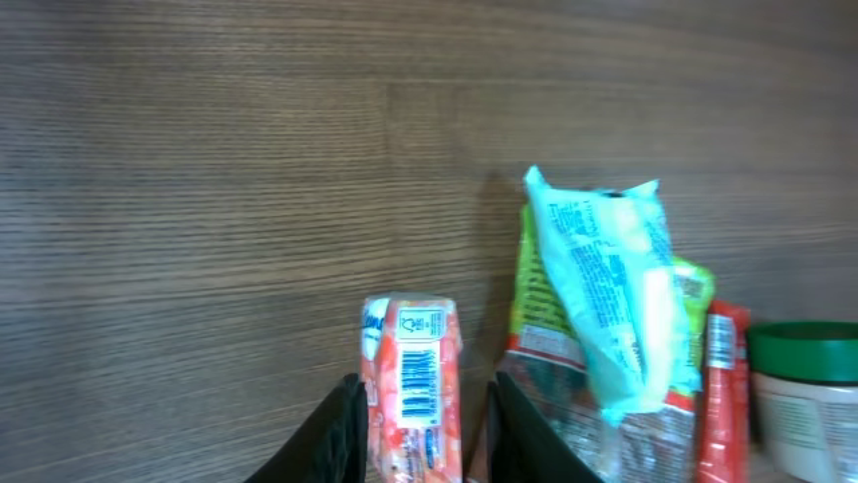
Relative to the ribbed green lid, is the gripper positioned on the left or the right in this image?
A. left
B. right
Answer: A
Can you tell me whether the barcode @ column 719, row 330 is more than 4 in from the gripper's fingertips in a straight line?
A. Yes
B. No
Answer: A
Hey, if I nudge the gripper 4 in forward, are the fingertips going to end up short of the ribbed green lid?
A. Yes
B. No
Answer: A
